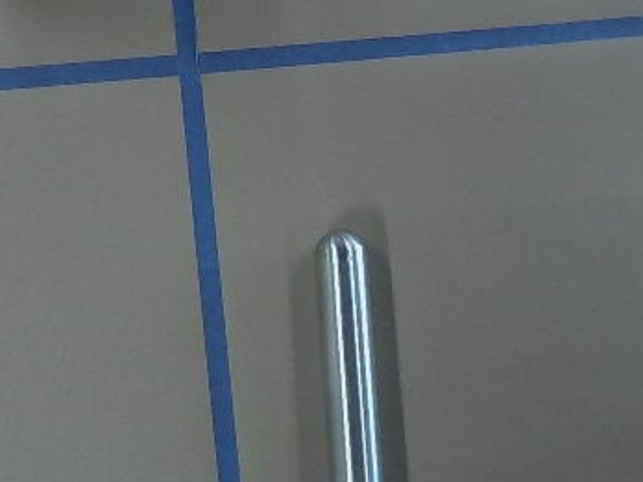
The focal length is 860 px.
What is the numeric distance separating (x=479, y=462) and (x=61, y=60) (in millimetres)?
268

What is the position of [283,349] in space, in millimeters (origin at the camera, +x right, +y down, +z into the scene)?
(-17, 50, 400)

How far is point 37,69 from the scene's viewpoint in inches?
15.39

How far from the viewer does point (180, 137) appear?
395mm

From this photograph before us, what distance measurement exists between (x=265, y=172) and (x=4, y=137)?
0.386 feet

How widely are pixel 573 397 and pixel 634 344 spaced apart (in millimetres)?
39

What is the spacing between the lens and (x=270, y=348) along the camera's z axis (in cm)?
40.0

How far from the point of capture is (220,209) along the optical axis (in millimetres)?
397

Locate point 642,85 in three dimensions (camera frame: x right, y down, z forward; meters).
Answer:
(0.154, -0.075, 0.405)

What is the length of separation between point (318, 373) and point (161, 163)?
4.76 inches

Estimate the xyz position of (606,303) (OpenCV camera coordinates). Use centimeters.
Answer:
(13.6, 3.0, 40.7)

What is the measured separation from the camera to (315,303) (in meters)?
0.401

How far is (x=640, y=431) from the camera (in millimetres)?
409

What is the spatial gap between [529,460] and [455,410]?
0.140 feet

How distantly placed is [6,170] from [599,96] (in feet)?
0.910

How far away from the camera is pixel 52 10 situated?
391mm

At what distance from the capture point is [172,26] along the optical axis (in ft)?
1.291

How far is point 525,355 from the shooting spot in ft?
1.331
